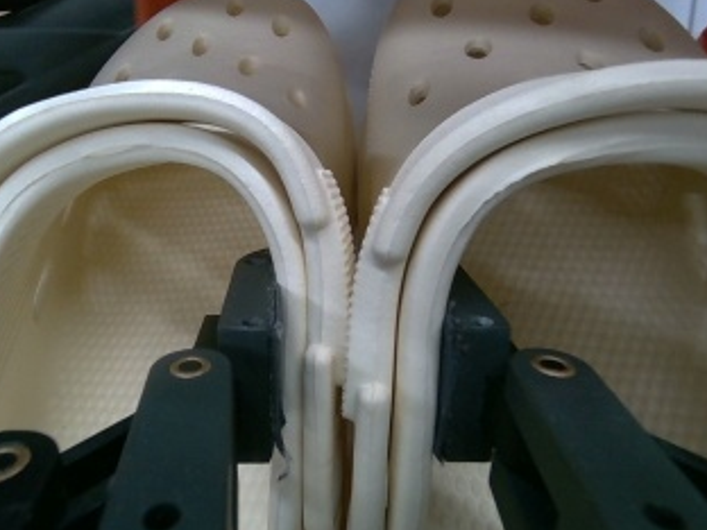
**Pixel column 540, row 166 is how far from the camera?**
7.9 cm

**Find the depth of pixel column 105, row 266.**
15.6 cm

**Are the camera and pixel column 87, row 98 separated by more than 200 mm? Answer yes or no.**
No

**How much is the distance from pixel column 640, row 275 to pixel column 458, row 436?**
8.8 cm

